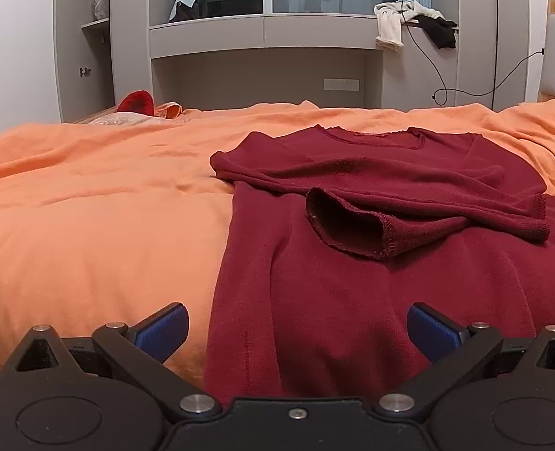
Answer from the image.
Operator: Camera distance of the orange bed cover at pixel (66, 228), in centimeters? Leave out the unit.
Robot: 22.8
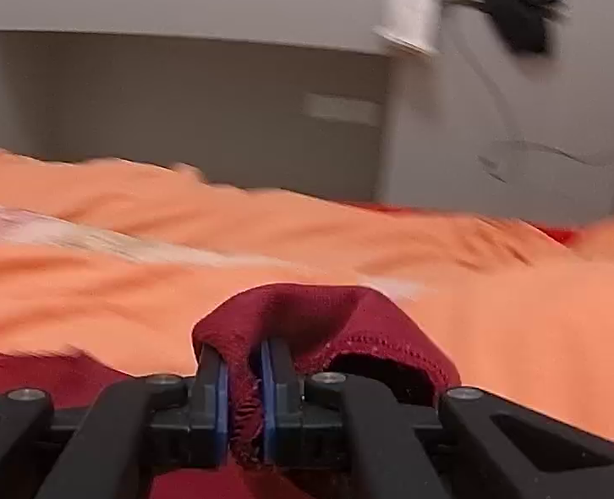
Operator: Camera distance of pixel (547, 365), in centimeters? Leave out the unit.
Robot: 47.6
